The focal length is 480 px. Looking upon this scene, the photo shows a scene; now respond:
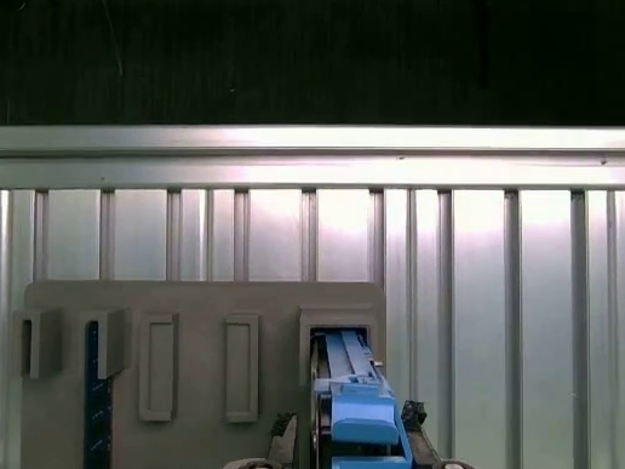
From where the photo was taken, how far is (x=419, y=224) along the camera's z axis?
281 millimetres

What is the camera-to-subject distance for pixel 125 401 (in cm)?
26.8

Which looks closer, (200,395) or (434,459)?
(434,459)

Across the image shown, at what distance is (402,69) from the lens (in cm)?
107.6

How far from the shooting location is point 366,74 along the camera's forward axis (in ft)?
3.54

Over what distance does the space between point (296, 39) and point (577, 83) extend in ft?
2.12

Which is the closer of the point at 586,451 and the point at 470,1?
the point at 586,451

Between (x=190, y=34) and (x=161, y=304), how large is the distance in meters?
0.98

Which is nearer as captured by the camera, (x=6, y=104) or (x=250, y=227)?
(x=250, y=227)

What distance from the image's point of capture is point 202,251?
0.916 feet

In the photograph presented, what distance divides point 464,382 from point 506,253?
0.260 ft

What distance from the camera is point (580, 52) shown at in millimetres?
1076

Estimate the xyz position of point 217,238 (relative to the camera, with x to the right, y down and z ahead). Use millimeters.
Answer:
(-55, 2, 280)

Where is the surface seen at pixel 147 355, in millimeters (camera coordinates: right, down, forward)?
(-91, 66, 263)

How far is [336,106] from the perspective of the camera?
3.534 ft

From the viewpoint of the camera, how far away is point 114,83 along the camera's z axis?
1090mm

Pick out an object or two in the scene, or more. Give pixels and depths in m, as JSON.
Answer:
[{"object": "disk", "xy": [359, 413], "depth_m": 0.127}, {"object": "holder", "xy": [201, 297], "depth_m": 0.270}]

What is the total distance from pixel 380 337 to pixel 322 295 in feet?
0.14
